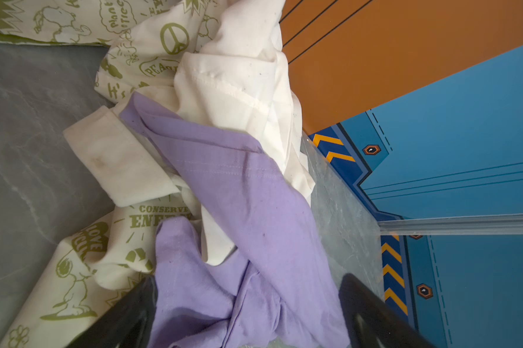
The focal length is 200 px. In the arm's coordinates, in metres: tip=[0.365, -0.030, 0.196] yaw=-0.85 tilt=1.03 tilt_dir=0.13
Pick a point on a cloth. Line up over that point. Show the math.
Cloth: pixel (268, 294)
Spot straight below the gripper: (161, 268)
Error right in the picture ≈ 0.144 m
Error up in the picture ≈ -0.040 m
Picture right, in the arm's axes = (cos(yaw), sin(yaw)) = (cos(-0.85), sin(-0.85)) = (0.660, -0.751)
Picture up, in the arm's axes = (-sin(yaw), cos(yaw)) = (0.751, 0.660)
Move = error right × picture right + error up × picture up = 0.144 × (0.660, -0.751) + (-0.040) × (0.751, 0.660) = (0.065, -0.135) m
Goal = tip + move = (0.365, -0.030) + (0.065, -0.135) = (0.430, -0.165) m
Distance to move = √(0.065² + (-0.135)²) = 0.150 m
Lined up before the move (within 0.02 m)? 0.150 ≥ 0.02, so no
